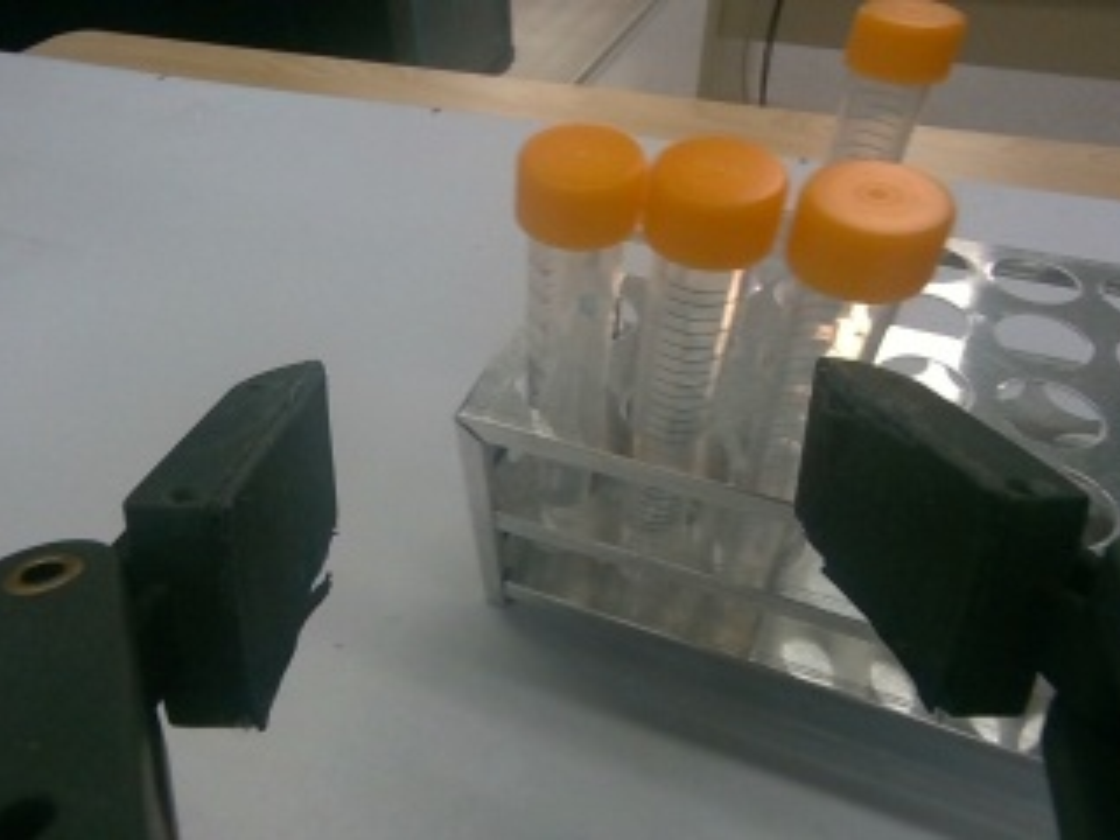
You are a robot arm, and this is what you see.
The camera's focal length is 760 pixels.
Input: Find the depth of the orange cap at (x=873, y=218). Use cm. A rough figure will do. Format: JSON
Output: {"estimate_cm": 10}
Input: Does the orange cap at (x=873, y=218) measure less than 1 cm from side to side? Format: JSON
Output: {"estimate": false}
